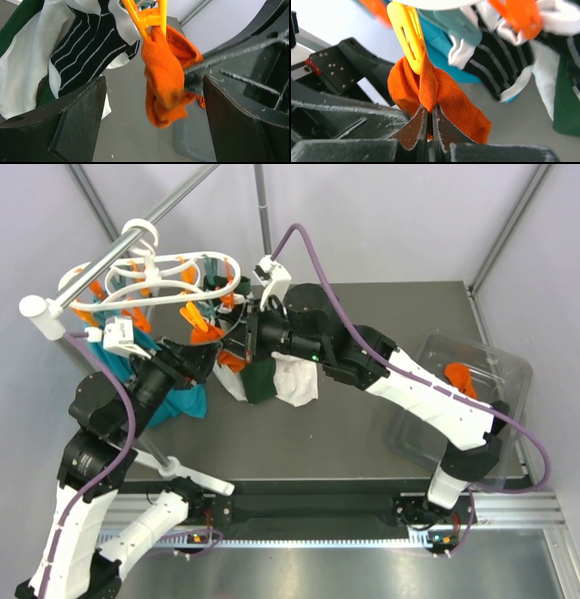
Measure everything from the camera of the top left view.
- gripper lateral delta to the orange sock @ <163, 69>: 0.7 cm right
